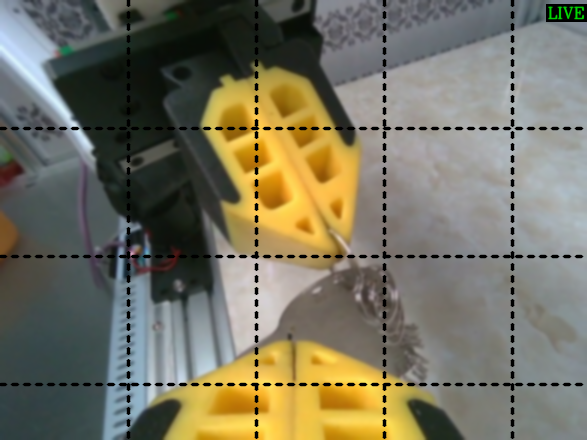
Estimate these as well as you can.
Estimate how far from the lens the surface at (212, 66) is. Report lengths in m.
0.113

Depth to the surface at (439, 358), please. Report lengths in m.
0.313

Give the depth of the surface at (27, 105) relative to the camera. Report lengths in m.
0.606

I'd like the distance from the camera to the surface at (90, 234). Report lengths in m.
0.509

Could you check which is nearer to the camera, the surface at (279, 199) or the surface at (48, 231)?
surface at (279, 199)

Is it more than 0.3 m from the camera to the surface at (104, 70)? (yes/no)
no

